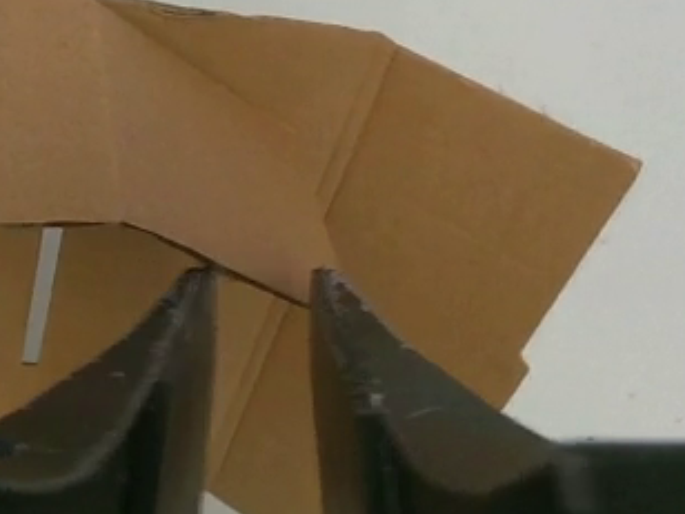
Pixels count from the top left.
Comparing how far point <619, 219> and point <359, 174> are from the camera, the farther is point <619, 219>.
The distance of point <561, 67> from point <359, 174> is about 26 centimetres.
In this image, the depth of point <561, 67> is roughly 42 centimetres.
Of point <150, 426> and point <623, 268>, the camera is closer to point <150, 426>.
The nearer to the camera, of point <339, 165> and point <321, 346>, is point <321, 346>.
